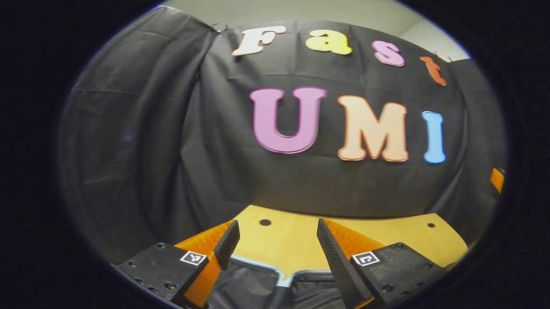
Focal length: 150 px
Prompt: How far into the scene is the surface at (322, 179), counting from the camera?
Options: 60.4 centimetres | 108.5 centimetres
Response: 60.4 centimetres

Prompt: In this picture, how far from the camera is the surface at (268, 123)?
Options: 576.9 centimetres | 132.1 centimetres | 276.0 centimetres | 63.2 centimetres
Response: 63.2 centimetres

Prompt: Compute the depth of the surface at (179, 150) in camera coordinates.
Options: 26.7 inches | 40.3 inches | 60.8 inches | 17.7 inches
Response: 26.7 inches

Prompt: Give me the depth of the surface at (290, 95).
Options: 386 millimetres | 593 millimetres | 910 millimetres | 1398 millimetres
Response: 593 millimetres

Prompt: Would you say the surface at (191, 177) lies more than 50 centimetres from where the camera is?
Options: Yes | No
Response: Yes

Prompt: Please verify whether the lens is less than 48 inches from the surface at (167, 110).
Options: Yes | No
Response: Yes

